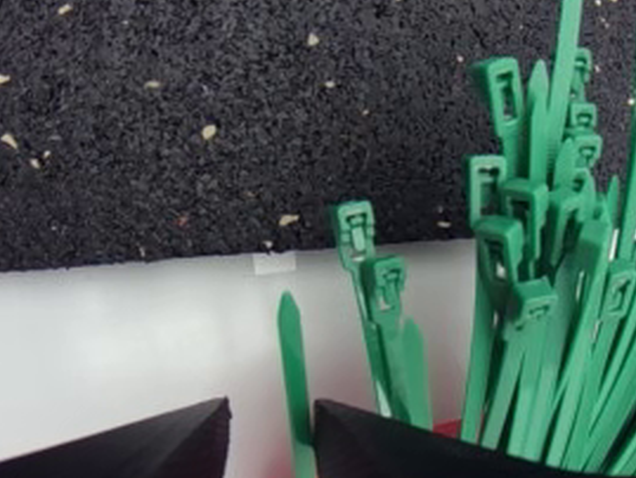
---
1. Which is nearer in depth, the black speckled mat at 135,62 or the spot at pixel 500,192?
Closer: the spot at pixel 500,192
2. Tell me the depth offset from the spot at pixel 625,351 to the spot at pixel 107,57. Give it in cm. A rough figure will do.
Depth difference is 3 cm.
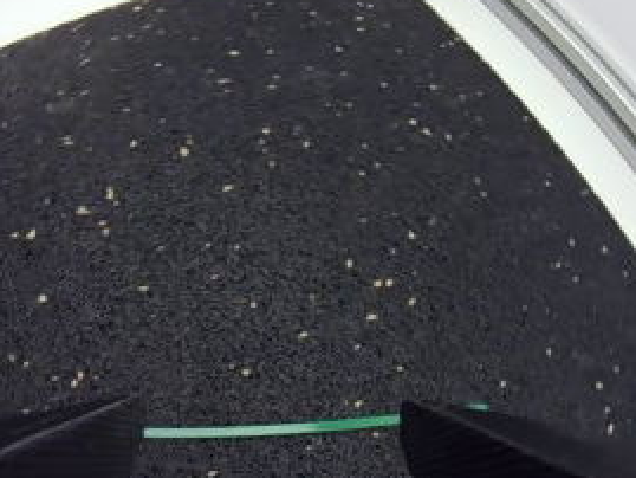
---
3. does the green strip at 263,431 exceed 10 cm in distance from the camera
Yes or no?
Yes.
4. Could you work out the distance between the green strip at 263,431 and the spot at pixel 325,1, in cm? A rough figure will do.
Around 32 cm.
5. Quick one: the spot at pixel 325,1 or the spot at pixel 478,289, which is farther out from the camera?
The spot at pixel 325,1 lies farther out.
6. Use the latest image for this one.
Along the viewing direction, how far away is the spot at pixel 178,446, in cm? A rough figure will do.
The spot at pixel 178,446 sits about 23 cm away.
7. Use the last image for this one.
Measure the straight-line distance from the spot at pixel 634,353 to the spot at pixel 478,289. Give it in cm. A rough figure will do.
That's roughly 12 cm.
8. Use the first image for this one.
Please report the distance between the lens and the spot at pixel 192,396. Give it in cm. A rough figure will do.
Looks like 18 cm.
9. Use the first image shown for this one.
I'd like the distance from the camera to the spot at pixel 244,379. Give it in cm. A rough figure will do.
It's 19 cm away.
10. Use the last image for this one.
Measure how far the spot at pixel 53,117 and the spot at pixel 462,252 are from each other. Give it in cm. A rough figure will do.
Around 27 cm.
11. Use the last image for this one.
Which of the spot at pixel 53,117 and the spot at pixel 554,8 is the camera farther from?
I'd go with the spot at pixel 554,8.
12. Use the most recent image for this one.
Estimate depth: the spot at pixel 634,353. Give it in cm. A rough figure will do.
About 30 cm.
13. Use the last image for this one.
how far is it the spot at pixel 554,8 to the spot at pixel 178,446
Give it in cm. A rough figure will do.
~46 cm
